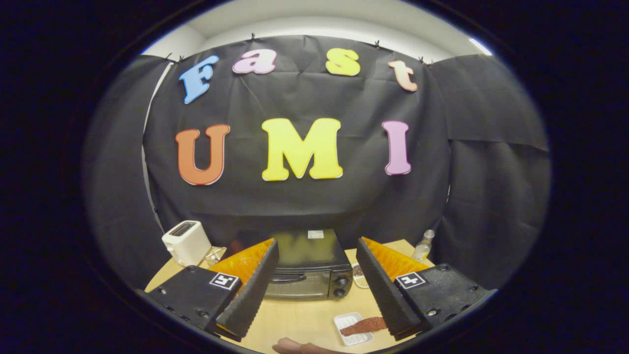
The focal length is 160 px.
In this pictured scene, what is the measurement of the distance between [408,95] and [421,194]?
0.700m

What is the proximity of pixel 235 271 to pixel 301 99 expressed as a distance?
0.784 m

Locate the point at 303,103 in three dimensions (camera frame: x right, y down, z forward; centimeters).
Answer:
(-7.2, -41.6, 67.3)

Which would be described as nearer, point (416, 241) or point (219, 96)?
point (219, 96)

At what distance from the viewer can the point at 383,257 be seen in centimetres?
10.1

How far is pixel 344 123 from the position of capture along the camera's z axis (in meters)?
0.711

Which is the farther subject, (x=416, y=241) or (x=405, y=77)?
(x=416, y=241)

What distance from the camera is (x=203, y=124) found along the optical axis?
611 mm

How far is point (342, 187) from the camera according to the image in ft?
2.445

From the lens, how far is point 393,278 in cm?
7.1

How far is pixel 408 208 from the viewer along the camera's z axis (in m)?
0.800

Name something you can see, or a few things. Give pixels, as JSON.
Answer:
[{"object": "table", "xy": [300, 319]}]

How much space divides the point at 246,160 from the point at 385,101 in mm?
804

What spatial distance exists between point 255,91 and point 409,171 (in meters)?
0.952

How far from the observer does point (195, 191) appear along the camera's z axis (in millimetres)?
647

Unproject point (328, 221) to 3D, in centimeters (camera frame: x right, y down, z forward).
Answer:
(4.4, 23.5, 75.5)

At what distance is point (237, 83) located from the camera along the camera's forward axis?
0.598 metres
